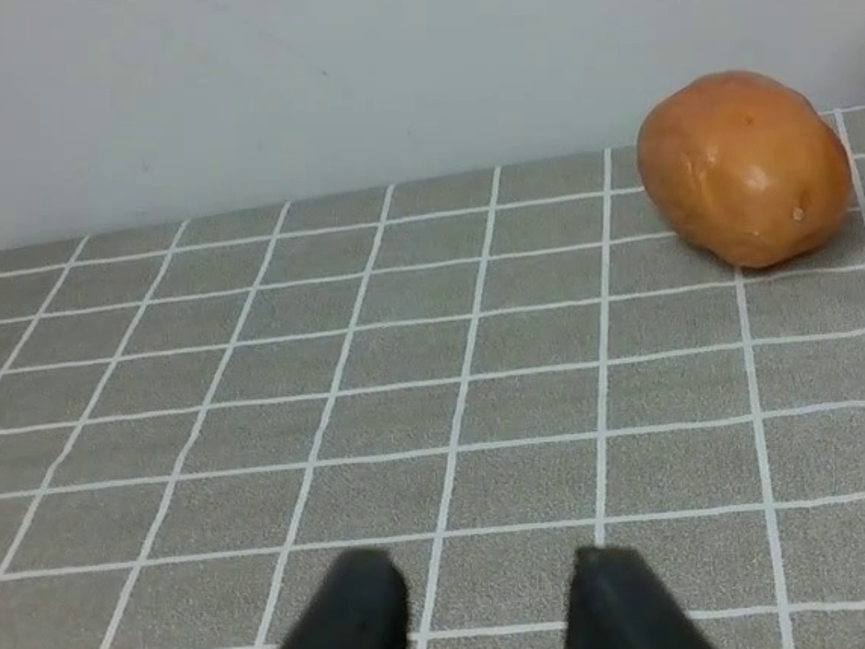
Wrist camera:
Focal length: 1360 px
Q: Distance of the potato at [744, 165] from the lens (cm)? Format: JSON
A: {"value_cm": 45.7}
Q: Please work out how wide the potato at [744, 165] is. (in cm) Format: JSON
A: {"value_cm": 6.3}
